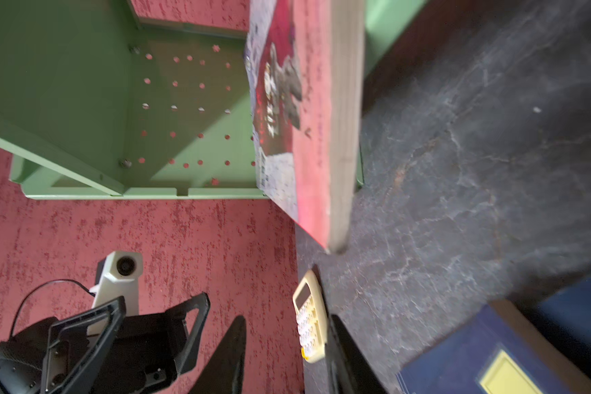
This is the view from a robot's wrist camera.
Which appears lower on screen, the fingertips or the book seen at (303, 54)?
the fingertips

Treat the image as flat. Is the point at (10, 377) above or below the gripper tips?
below

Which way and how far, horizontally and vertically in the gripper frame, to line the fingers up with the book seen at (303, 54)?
right by 0.006 m, then up by 0.095 m

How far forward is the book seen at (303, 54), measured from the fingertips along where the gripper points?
~0.030 m

